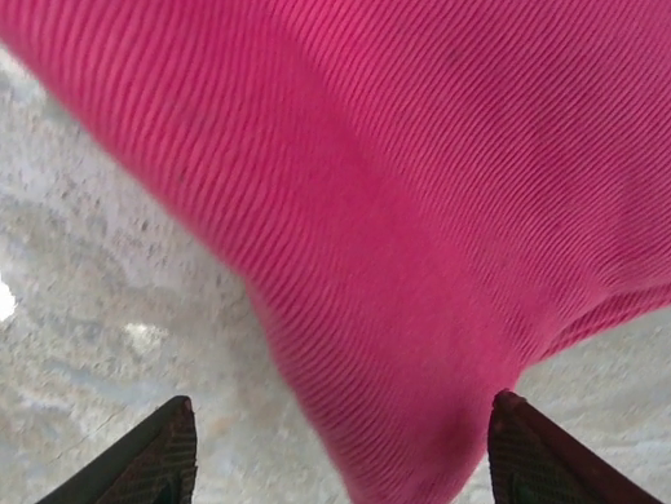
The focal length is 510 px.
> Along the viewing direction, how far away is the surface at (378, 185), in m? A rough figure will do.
0.10 metres
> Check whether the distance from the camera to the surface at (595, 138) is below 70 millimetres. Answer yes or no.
No
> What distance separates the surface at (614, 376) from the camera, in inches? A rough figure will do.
6 inches
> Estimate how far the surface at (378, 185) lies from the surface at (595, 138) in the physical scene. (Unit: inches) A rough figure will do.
2 inches
